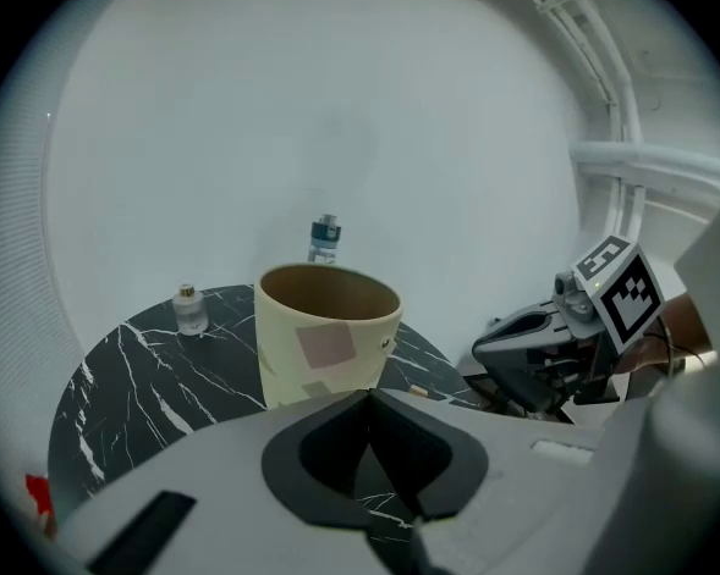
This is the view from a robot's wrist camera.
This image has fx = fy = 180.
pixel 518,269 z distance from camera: 96.3 cm
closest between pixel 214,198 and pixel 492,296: pixel 214,198
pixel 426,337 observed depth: 99.2 cm
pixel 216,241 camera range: 60.8 cm
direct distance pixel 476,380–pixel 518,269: 99.3 cm
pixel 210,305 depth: 41.7 cm
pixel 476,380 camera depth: 131.0 cm
